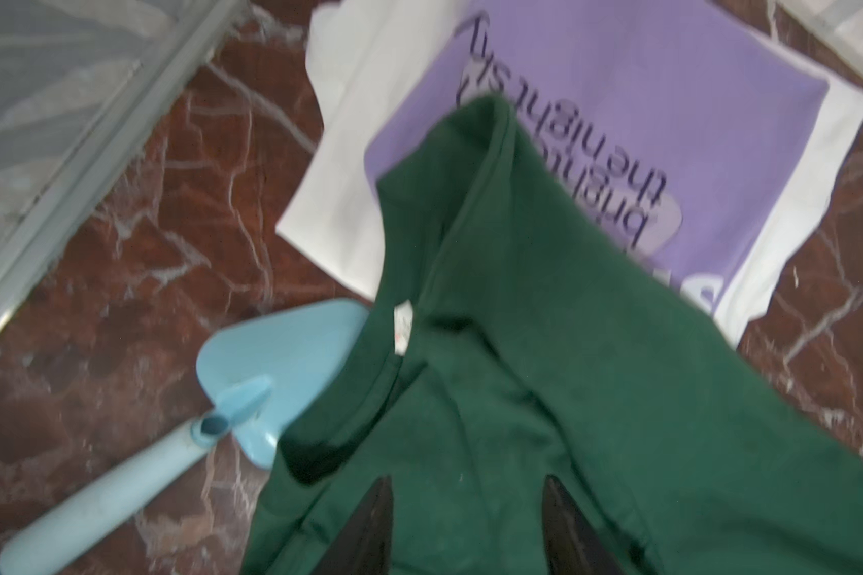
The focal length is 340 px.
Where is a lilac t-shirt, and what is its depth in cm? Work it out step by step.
Position in the image: (640, 105)
Edge pixels: (440, 54), (783, 185)
Apparent span = √((783 − 440)² + (185 − 54)²) = 367 px
Physical span ≈ 18.9 cm
Distance from the camera = focal length × physical span / apparent span = 340 × 18.9 / 367 = 17.5 cm
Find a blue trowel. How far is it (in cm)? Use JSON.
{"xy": [276, 368], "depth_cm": 17.7}
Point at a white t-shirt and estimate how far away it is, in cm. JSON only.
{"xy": [350, 158], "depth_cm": 17.3}
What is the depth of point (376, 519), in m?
0.078
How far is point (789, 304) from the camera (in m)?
0.245
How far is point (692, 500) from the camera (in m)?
0.225
